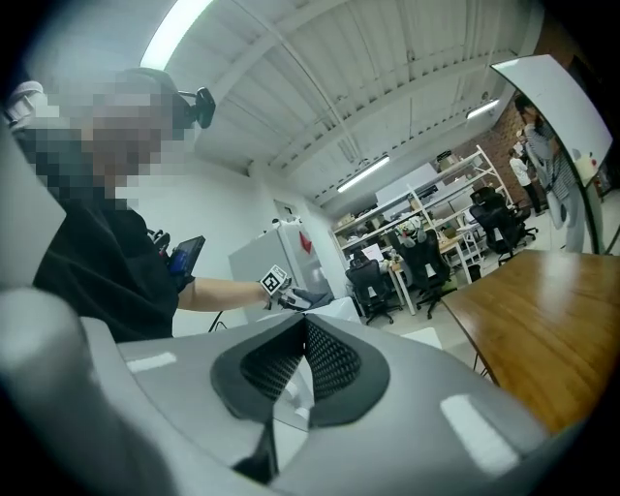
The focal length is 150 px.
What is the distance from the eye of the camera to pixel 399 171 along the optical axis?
2828 mm

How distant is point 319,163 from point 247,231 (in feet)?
5.965

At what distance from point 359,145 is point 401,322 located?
9.595 feet

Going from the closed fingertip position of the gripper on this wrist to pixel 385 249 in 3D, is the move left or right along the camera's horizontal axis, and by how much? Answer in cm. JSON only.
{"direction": "right", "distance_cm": 140.0}

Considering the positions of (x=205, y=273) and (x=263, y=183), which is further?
(x=263, y=183)

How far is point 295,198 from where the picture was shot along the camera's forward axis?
2232 mm

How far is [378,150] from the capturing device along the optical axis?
258.1cm

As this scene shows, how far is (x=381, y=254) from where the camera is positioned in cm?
248.6

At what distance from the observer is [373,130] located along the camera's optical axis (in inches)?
79.00

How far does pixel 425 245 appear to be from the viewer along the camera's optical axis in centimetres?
142.7

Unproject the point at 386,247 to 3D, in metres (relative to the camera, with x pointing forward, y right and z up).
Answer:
(2.653, 1.469, -0.071)

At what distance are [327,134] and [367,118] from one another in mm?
593

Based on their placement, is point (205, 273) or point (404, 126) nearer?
point (205, 273)

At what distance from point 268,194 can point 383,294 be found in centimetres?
195.5

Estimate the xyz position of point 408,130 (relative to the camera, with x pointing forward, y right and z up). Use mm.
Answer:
(2130, 1931, 2231)

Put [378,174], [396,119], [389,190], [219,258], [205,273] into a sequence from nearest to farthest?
[205,273] < [219,258] < [396,119] < [378,174] < [389,190]

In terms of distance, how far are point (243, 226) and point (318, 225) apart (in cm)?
178.2

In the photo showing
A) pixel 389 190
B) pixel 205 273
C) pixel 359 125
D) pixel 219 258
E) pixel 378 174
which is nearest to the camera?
pixel 205 273

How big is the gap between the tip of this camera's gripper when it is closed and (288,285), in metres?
0.412

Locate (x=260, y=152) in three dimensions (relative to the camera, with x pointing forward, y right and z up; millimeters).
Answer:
(1757, -676, 1242)

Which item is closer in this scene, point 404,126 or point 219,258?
point 219,258

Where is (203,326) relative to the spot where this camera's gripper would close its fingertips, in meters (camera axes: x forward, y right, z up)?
(0.660, -0.689, -0.494)

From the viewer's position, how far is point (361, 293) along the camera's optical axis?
1.907 metres

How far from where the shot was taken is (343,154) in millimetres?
2404

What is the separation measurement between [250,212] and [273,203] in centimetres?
28.8

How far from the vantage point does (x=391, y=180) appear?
301.9 cm

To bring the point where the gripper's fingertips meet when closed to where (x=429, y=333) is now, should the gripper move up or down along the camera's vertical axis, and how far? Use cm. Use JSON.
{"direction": "down", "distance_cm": 25.5}
